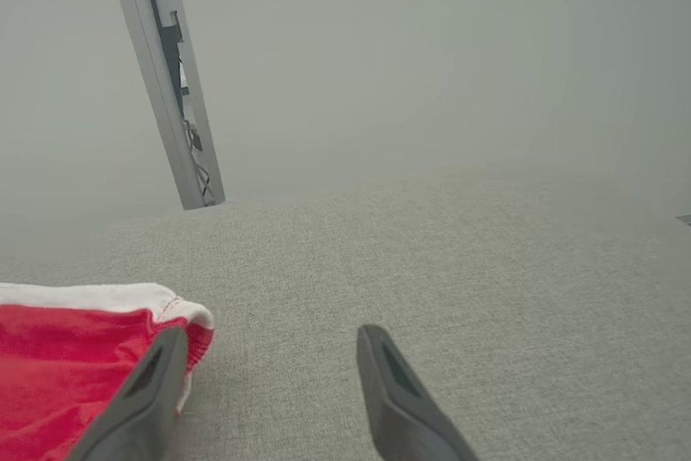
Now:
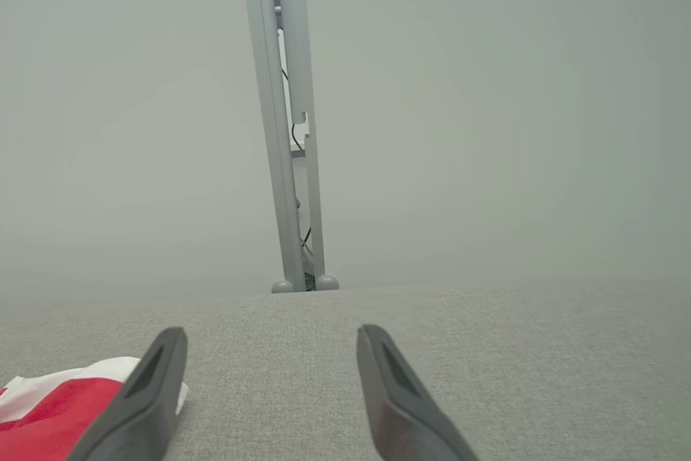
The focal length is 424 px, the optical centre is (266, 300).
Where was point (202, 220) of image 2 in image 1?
[79, 151]
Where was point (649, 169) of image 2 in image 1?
[532, 60]
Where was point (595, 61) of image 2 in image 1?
out of view
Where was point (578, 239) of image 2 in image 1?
[470, 139]
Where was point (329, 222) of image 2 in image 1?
[221, 141]
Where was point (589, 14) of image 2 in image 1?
out of view
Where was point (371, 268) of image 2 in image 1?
[273, 189]
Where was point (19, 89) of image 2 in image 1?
out of view
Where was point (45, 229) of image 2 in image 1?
out of view
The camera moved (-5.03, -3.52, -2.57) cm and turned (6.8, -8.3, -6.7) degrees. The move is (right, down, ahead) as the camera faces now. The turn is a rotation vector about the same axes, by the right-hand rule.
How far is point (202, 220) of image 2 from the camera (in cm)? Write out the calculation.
In image 1: (79, 151)
Lens distortion: small
With the camera's turn undone = (79, 151) rotated by (-6.8, 8.3, 6.7) degrees = (167, 196)
Disparity in x = 167 − 202 = -35 px
Pixels from centre = 167 − 266 = -99 px
Depth = (focal length × move right − pixels from centre × move ahead) ÷ disparity = (424 × (-5.03) − (-99) × (-2.57)) ÷ (-35) = (-2132.72 − 254.43) ÷ (-35) = -2387.15 ÷ (-35) = 68.2 cm
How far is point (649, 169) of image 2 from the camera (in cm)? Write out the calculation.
In image 1: (532, 60)
Lens distortion: too large to triangulate
Depth by eye ≈ 57.4 cm
